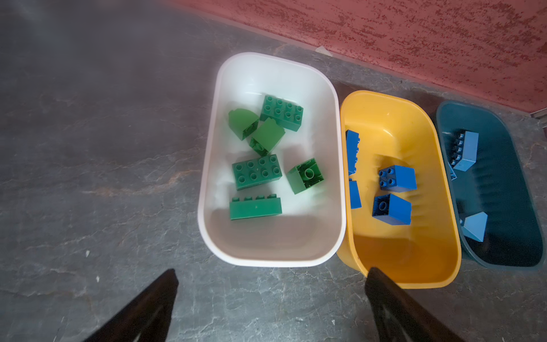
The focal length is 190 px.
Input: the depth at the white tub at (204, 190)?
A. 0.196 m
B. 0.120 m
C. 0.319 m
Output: A. 0.196 m
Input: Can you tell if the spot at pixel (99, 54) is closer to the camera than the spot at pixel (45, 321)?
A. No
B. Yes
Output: A. No
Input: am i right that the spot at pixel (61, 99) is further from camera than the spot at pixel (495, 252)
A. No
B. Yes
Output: A. No
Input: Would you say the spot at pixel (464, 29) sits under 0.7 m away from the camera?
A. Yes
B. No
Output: A. Yes
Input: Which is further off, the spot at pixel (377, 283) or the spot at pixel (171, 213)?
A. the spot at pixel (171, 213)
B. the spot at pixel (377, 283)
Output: A. the spot at pixel (171, 213)
